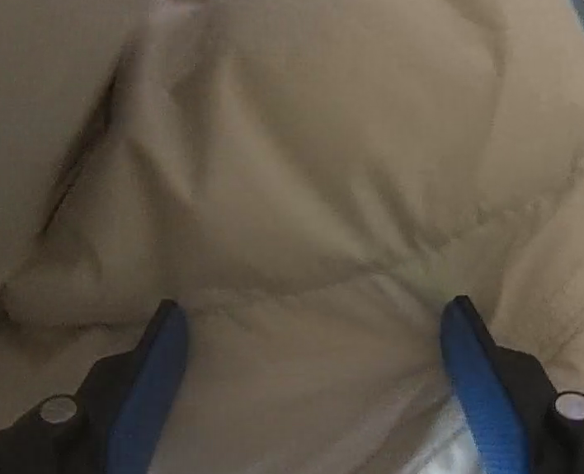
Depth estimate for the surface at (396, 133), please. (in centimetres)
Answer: Approximately 11.7 centimetres.
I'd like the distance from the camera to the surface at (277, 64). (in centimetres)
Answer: About 12.2 centimetres from the camera.
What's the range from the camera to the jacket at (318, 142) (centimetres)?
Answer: Its depth is about 11.8 centimetres.
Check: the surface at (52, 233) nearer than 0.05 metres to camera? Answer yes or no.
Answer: No
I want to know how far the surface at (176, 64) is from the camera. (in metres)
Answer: Close to 0.126 metres.
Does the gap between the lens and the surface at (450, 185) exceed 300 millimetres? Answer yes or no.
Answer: No
